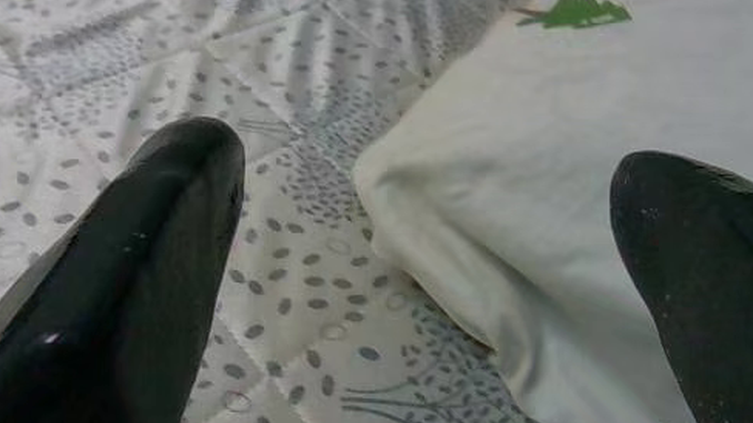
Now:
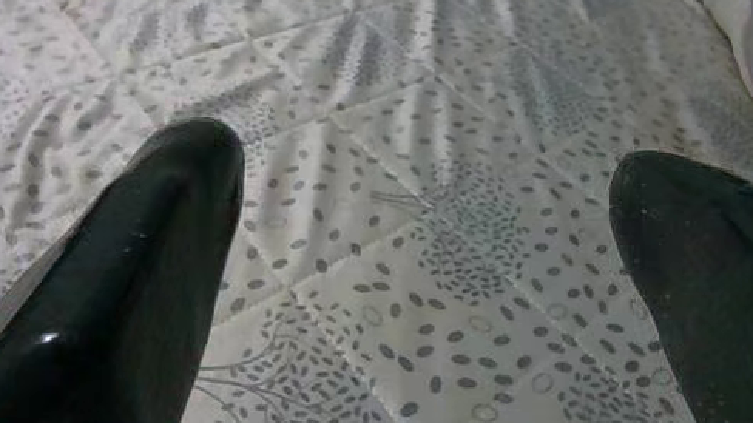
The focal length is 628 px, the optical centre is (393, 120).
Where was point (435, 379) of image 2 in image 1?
[285, 301]
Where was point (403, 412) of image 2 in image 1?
[248, 335]
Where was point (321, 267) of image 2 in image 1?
hidden
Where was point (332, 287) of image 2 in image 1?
hidden
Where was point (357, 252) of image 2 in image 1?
hidden
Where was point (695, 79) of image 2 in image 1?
hidden
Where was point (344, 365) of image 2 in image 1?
hidden
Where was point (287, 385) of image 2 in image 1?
hidden
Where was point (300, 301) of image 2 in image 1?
hidden
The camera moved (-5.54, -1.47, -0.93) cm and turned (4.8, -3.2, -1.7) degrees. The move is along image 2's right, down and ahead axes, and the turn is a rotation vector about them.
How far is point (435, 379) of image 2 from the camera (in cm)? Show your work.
Same point in image 1: (285, 301)
Lens distortion: small
Corrected for the turn = (285, 301) rotated by (-4.8, 3.2, 1.7) degrees = (312, 355)
Disparity in x = 312 − 435 = -123 px
Pixels from centre = 312 − 393 = -81 px
Depth = (focal length × move right − pixels from centre × move ahead) / disparity = (628 × (-5.54) − (-81) × (-0.93)) / (-123) = (-3479.12 − 75.33) / (-123) = -3554.45 / (-123) = 28.9 cm
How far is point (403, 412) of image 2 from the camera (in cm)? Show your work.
Same point in image 1: (248, 335)
Lens distortion: small
Corrected for the turn = (248, 335) rotated by (-4.8, 3.2, 1.7) degrees = (273, 389)
Disparity in x = 273 − 403 = -130 px
Pixels from centre = 273 − 393 = -120 px
Depth = (focal length × move right − pixels from centre × move ahead) / disparity = (628 × (-5.54) − (-120) × (-0.93)) / (-130) = (-3479.12 − 111.6) / (-130) = -3590.72 / (-130) = 27.6 cm
